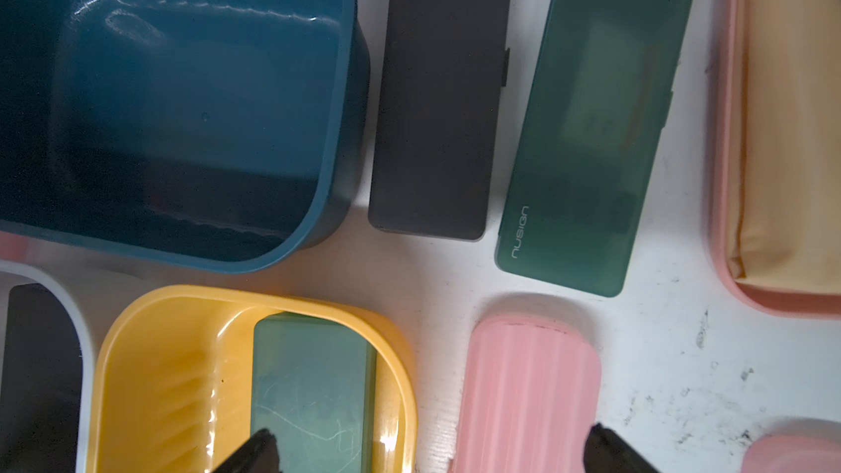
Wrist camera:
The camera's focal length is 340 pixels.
(1) A puck slides from the green case at column 600, row 100 horizontally toward the left border of the image. Will it go over the image's central vertical line? Answer in JSON.
Solution: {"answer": "yes"}
(2) Would tapping the green case at column 600, row 100 from the left move it closer to the middle of the image? Answer in JSON.
Solution: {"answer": "no"}
(3) On which side should I place a label so it sits over the pink tray at column 775, row 302, left or right? Answer in JSON.
Solution: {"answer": "right"}
(4) As a diptych made by cutting this image in two, which panel shows the part of the blue tub at column 159, row 89, left or right? Answer in JSON.
Solution: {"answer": "left"}
(5) Suppose a robot must pull the blue tub at column 159, row 89, not push it, so it ends up further off-centre in the image. Which side of the blue tub at column 159, row 89 should the gripper hold, left or right? Answer in JSON.
Solution: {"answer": "left"}
